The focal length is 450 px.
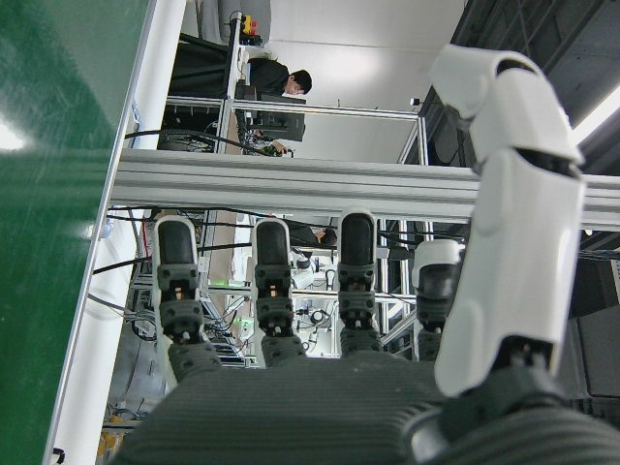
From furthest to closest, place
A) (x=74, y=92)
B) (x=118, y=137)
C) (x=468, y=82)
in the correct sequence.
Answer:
(x=118, y=137) → (x=74, y=92) → (x=468, y=82)

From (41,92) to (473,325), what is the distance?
0.245m

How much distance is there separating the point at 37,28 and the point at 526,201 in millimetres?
251

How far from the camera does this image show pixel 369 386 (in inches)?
6.98

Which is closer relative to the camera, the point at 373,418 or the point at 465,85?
the point at 373,418

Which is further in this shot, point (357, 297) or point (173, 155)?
point (173, 155)

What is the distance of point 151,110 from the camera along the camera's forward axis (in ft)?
3.872

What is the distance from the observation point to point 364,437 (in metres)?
0.148

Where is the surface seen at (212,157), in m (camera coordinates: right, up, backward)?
(-0.120, 0.095, -0.545)

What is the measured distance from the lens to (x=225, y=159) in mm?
543

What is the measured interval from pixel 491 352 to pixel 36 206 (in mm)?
237

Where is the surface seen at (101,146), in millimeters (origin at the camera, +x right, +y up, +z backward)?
(-154, 65, -329)

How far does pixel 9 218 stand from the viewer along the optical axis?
0.219 meters

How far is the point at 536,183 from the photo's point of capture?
169mm

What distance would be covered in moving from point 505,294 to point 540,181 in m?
0.045

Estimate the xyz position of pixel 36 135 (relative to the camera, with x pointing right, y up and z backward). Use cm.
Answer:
(-14.7, 5.4, -23.9)

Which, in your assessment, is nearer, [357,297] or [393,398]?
[393,398]

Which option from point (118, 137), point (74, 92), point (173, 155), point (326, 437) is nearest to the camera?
point (326, 437)

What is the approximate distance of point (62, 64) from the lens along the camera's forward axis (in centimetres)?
26.2

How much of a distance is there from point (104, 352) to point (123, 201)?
0.606 meters

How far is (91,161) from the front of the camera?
12.32 inches

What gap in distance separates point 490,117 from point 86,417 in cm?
99.5

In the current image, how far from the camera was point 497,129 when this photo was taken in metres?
0.187
